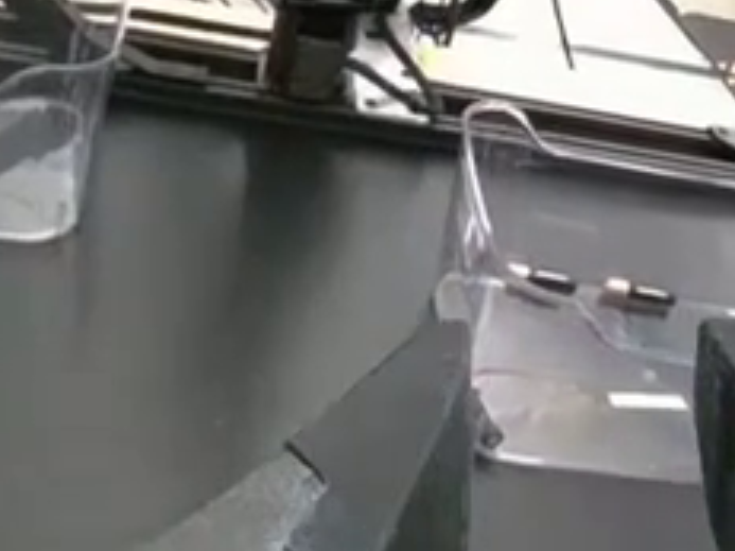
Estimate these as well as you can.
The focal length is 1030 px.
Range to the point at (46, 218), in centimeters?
56.2 cm
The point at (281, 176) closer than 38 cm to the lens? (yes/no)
No
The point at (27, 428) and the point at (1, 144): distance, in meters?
0.179 m
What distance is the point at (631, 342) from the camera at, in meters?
0.585 m
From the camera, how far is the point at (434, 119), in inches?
28.4 in
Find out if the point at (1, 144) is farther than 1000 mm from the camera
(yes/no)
No
